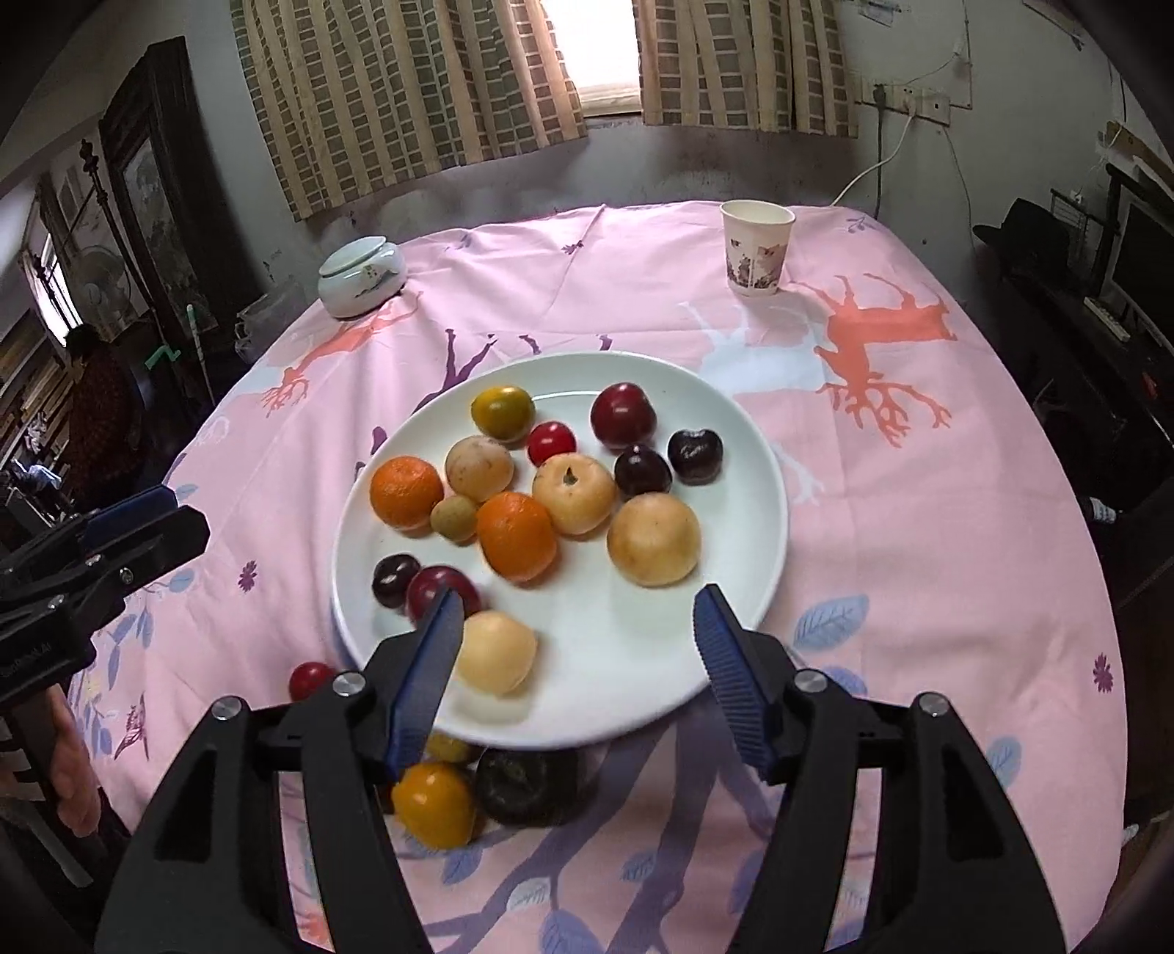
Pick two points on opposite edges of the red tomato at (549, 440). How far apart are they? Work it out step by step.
Actual size: about 2.9 cm
Opposite edges: (527, 450), (571, 432)
Size in the image = sqrt((571 - 527)^2 + (450 - 432)^2) = 48 px
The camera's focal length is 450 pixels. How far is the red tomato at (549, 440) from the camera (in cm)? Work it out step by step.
Distance from the camera = focal length * actual size / size in the image = 450 * 2.9 / 48 = 27.2 cm
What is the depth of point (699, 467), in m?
0.244
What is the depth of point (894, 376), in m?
0.279
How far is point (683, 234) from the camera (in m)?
0.498
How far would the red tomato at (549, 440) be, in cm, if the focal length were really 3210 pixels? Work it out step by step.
Distance from the camera = focal length * actual size / size in the image = 3210 * 2.9 / 48 = 193.9 cm
